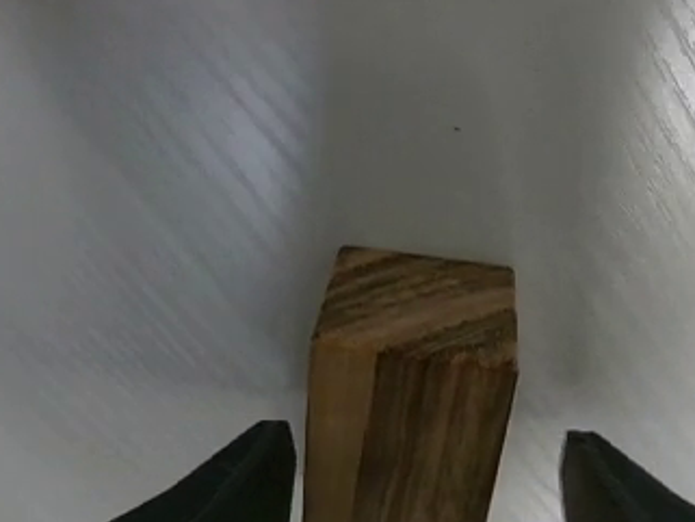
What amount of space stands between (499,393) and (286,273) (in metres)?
0.046

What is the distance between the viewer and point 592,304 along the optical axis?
0.464ft

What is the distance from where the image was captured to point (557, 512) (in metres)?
0.165

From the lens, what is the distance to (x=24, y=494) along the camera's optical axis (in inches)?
7.22

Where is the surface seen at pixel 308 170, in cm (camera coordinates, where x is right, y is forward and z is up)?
(-0.6, 13.7, 1.4)

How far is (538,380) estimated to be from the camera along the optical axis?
150 mm

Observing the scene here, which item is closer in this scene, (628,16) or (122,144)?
(628,16)

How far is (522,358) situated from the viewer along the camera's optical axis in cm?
14.9

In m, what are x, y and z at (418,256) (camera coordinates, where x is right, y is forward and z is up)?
(0.012, 0.141, 0.001)

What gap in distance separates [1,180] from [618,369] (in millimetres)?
109

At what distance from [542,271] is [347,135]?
0.039 m

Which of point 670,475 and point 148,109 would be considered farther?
point 670,475

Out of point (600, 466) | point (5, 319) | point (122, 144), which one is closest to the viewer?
point (600, 466)

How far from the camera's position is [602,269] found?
13.8 cm

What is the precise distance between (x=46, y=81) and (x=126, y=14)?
0.058 ft

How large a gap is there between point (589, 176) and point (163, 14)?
6.8 cm

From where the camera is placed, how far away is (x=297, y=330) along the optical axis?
15.3 cm

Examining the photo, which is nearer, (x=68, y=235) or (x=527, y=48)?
(x=527, y=48)

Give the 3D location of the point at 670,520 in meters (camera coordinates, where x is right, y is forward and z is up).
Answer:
(0.038, 0.095, -0.030)

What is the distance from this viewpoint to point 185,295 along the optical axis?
0.500 ft

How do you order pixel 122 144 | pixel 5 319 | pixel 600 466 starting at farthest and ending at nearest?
pixel 5 319 → pixel 122 144 → pixel 600 466

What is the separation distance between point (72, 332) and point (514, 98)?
0.090m

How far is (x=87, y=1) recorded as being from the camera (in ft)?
0.426
